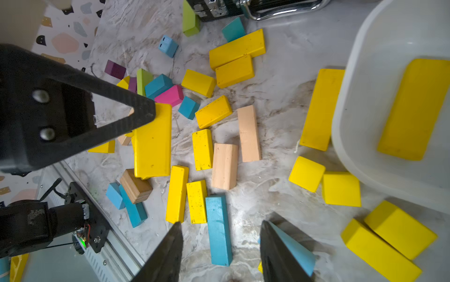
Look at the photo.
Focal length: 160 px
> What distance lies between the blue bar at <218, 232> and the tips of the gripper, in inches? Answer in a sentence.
The gap between the jaw tips and the blue bar at <218, 232> is about 6.1 in.
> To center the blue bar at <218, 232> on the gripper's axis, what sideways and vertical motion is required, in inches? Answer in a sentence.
The alignment correction needed for the blue bar at <218, 232> in the end effector's frame is 0.2 in left and 5.0 in down.
